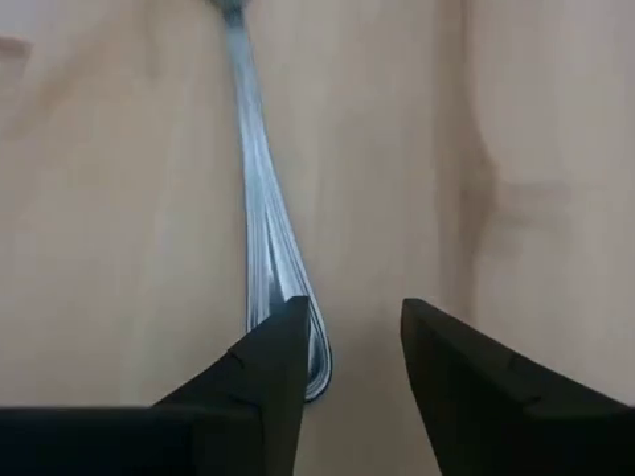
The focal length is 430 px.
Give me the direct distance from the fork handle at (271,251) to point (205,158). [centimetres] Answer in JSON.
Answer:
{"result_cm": 3.5}
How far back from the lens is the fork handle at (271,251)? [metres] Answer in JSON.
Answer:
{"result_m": 0.121}
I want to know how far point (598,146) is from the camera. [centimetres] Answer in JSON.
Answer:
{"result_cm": 14.0}
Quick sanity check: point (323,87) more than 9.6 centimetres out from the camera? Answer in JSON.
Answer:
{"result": true}
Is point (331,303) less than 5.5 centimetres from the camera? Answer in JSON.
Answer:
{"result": false}
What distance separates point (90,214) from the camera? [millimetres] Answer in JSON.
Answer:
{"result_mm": 119}
